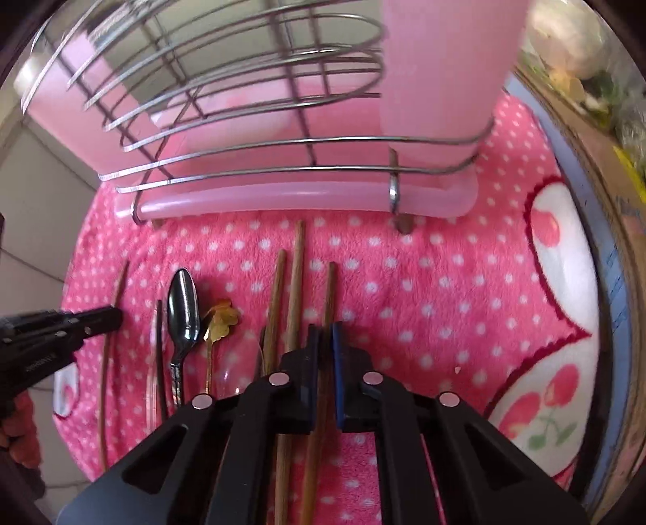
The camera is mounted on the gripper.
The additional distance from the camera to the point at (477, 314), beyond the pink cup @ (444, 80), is 6 cm.
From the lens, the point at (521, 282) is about 12 cm away.
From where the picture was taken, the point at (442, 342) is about 12 cm away.
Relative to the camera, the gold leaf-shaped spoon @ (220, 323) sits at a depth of 13 cm.
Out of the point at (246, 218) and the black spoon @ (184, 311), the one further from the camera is the point at (246, 218).
